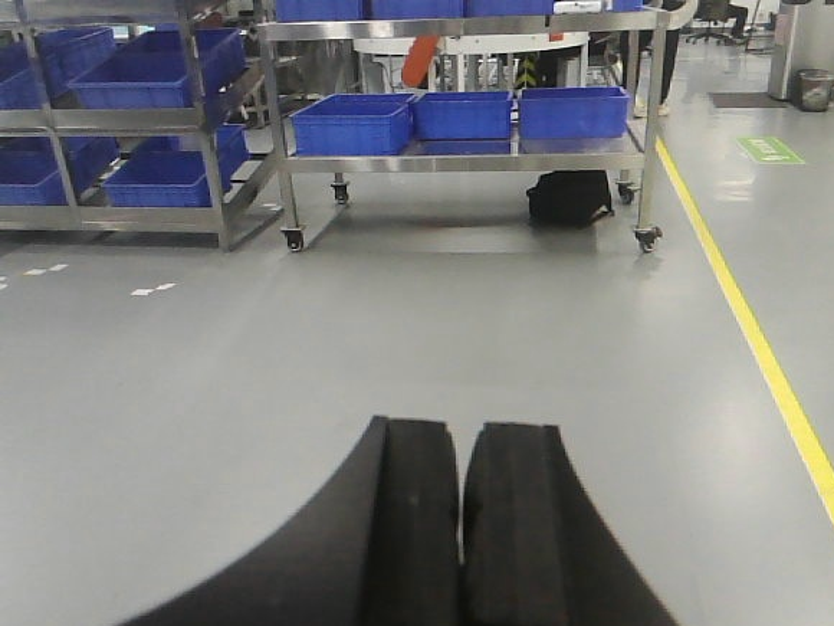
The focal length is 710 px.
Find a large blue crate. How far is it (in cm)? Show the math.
Position in the image: (593, 111)
Edges: (519, 112), (626, 112)
Apparent span = 626 − 519 = 107 px
Physical span ≈ 41.8 cm
Depth = focal length × physical span / apparent span = 710 × 41.8 / 107 = 277.4 cm
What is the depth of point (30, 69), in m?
2.703
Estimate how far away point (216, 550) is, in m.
1.372
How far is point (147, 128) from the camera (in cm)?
261.9
